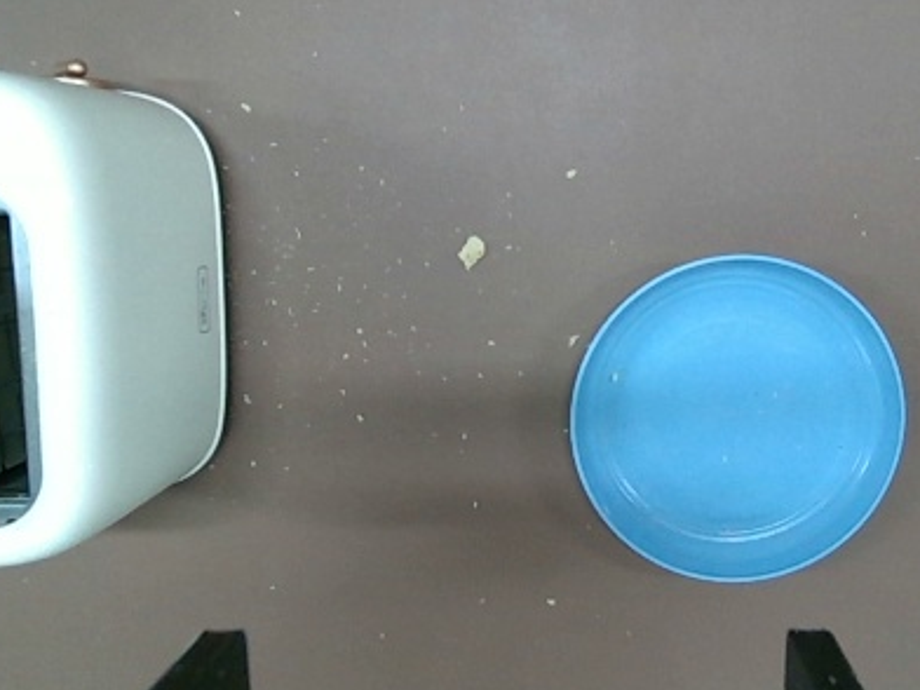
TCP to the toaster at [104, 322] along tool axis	24.4 cm
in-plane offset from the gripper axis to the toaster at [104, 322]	20.2 cm to the left, then 3.3 cm up
